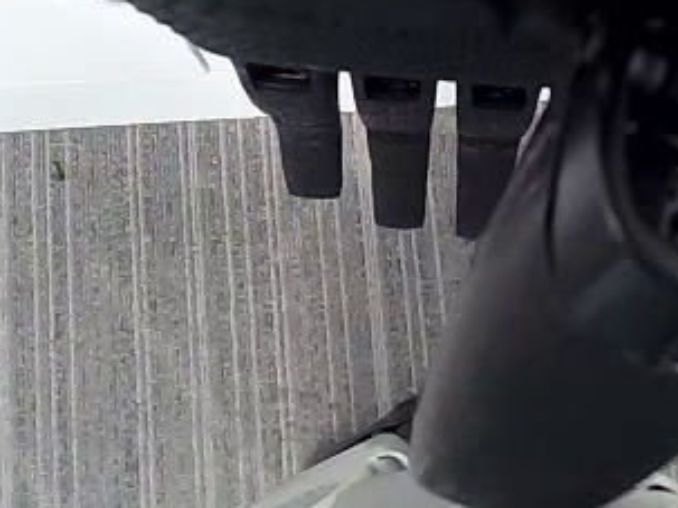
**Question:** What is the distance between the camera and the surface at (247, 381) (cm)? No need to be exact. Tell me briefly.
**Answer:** 58 centimeters.

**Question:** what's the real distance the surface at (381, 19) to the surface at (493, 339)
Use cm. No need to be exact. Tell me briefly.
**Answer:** Looks like 3 centimeters.

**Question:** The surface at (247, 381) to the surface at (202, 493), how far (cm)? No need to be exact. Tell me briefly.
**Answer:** Roughly 9 centimeters.

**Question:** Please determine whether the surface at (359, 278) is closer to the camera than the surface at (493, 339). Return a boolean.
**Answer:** false

